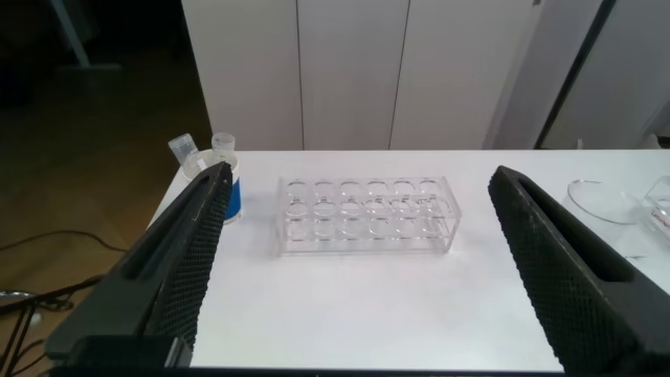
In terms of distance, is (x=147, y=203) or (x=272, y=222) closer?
(x=272, y=222)

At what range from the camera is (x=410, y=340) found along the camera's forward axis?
1.228 feet

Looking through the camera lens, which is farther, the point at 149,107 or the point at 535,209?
the point at 149,107

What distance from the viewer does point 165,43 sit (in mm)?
3255

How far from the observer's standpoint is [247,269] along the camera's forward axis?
44.6 centimetres

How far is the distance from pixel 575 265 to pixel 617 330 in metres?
0.015

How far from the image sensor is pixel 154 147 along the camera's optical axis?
205.8cm

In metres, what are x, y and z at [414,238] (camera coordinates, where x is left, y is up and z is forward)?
(-0.122, -0.073, 0.486)

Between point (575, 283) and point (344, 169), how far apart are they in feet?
1.768

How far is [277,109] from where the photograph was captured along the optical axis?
1390mm

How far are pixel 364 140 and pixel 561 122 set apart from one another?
3.363ft

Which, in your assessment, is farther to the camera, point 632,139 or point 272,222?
point 632,139

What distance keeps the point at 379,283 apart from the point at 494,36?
974 mm

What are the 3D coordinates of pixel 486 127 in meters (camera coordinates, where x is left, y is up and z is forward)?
(-0.567, 0.217, 1.216)

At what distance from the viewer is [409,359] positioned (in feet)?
1.179

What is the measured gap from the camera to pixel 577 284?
7.6 cm

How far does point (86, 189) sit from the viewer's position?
1.767m
